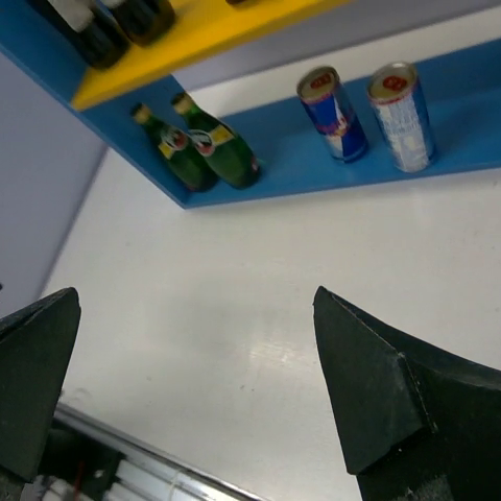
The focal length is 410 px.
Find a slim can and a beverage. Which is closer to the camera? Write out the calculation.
Slim can: at (321, 94), depth ≈ 48.1 cm
Beverage: at (227, 151), depth ≈ 60.2 cm
Comparison: 48.1 < 60.2
Closer: slim can
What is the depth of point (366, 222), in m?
0.531
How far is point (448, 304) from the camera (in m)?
0.434
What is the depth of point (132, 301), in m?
0.716
